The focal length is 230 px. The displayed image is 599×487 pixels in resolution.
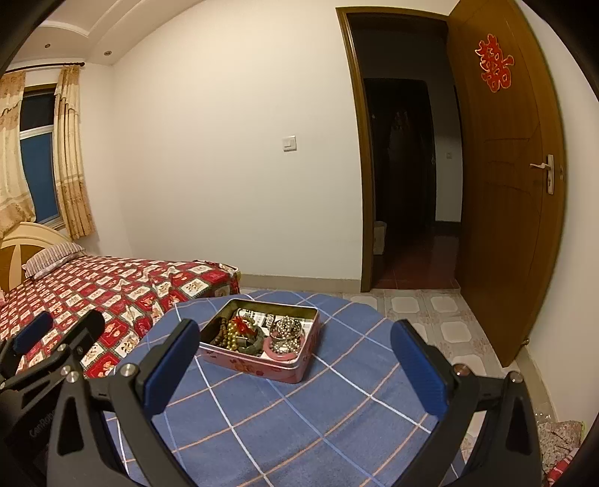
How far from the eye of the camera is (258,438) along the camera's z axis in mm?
226

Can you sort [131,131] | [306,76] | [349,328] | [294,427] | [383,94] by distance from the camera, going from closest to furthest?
[294,427] → [349,328] → [306,76] → [131,131] → [383,94]

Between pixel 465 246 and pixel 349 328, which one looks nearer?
pixel 349 328

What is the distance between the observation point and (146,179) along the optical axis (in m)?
1.699

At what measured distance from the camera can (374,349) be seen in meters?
0.348

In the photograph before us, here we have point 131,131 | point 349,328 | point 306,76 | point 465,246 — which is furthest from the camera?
point 131,131

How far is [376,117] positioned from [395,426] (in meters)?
3.021

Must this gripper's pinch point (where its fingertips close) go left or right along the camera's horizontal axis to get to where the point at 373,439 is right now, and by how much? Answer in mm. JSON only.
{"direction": "right", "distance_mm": 98}

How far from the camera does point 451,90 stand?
185.8cm

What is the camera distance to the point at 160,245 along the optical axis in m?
1.947

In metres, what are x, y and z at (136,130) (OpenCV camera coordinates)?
(-1.460, -1.170, 1.533)

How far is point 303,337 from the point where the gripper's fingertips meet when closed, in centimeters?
29.9

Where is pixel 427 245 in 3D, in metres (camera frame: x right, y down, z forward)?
(1.520, -0.121, 2.267)

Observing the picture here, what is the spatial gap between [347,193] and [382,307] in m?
0.766

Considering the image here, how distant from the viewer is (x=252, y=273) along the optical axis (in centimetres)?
177.8

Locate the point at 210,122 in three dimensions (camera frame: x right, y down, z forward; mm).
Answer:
(-590, -960, 1380)

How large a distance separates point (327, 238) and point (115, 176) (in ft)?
7.372

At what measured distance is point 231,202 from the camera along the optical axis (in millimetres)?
1585

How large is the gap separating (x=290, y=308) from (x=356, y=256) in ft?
3.814

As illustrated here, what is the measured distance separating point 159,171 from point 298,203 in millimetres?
1251

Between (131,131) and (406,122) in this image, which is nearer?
(131,131)

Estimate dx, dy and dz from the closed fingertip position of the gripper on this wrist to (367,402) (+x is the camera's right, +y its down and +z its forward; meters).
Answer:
(0.103, 0.168, 0.130)

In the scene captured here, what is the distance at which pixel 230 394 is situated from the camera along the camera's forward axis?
30.0 centimetres

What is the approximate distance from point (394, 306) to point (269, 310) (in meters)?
1.184

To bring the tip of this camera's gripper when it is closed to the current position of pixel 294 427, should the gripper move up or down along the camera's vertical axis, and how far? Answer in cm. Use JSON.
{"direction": "down", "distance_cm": 19.0}

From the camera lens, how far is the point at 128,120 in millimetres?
1510

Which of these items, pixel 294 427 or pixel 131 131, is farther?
pixel 131 131
